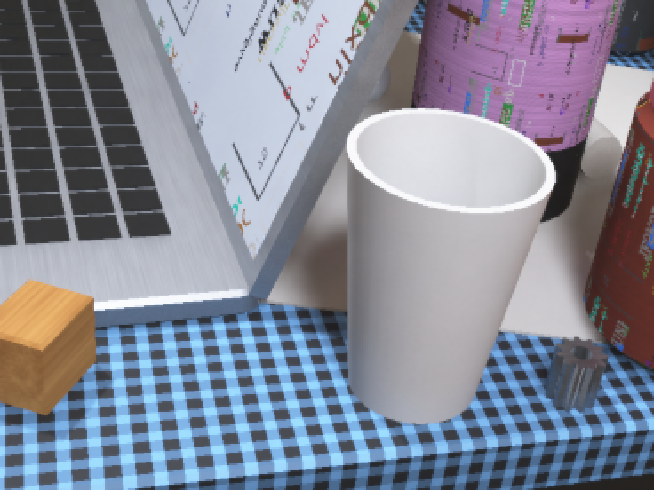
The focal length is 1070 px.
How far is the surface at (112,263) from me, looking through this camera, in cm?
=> Close to 43.0 centimetres.
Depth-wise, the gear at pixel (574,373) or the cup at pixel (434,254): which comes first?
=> Looks like the cup.
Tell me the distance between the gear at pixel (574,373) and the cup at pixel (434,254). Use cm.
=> Straight line: 9.0 centimetres.
